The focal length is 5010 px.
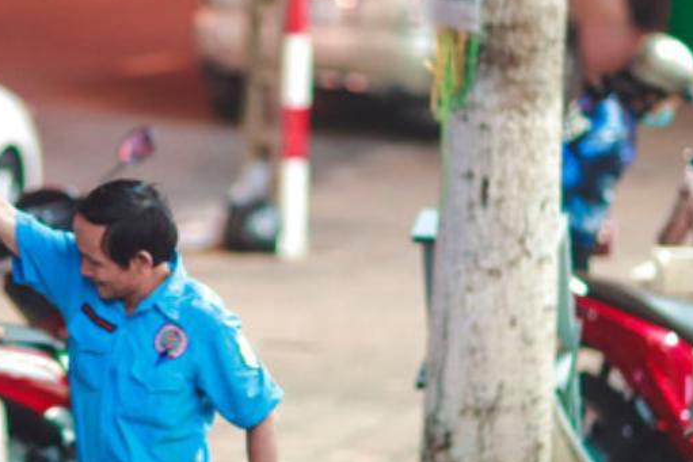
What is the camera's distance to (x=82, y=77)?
136 ft

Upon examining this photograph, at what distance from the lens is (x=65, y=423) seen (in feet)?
48.3

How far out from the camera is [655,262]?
53.5 feet

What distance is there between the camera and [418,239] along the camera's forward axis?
49.0 ft

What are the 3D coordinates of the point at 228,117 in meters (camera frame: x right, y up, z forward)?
(-0.89, 0.86, 37.59)

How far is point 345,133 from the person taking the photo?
36.7 m

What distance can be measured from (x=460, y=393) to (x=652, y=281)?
240 cm

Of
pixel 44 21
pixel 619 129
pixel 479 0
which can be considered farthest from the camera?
pixel 44 21

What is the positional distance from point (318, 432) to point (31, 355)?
483 cm

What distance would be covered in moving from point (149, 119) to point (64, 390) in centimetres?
2262

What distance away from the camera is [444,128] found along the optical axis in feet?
46.6

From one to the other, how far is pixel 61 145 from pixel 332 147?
2233 mm

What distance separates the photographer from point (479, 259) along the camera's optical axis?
551 inches

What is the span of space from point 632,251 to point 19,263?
16.6 m

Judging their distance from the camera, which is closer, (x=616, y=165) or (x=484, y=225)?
(x=484, y=225)

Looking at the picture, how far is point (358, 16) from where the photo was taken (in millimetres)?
35557

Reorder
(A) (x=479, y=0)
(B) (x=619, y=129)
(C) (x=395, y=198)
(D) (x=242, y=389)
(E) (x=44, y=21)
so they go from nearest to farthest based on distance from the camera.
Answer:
(D) (x=242, y=389) → (A) (x=479, y=0) → (B) (x=619, y=129) → (C) (x=395, y=198) → (E) (x=44, y=21)

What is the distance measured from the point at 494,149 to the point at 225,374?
12.5 ft

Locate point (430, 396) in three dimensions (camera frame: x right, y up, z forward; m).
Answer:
(0.24, -0.47, 14.28)

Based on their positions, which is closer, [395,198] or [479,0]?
[479,0]

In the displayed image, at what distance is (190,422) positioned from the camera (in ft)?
33.9

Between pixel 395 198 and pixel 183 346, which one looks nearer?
pixel 183 346

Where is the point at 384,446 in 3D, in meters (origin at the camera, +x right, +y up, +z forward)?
(0.14, -0.82, 18.94)
